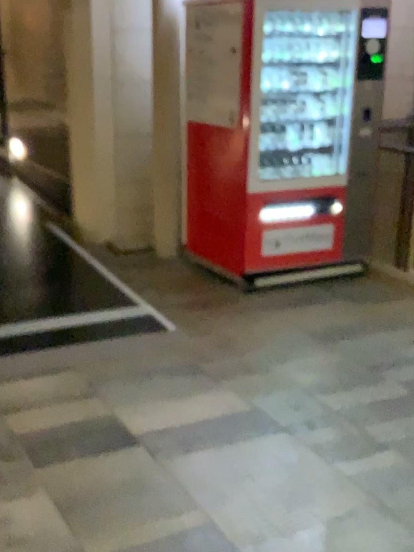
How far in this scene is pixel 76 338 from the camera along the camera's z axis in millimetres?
4343

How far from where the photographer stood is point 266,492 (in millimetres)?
2880

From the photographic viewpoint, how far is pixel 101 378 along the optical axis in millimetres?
3855

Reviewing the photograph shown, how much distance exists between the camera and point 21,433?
10.8ft

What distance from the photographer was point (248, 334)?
4.49 metres

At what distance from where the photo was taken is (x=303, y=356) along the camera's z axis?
13.7ft

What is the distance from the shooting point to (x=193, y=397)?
3.68 meters

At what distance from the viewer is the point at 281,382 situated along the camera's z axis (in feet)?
12.7

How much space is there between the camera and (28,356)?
13.5 feet
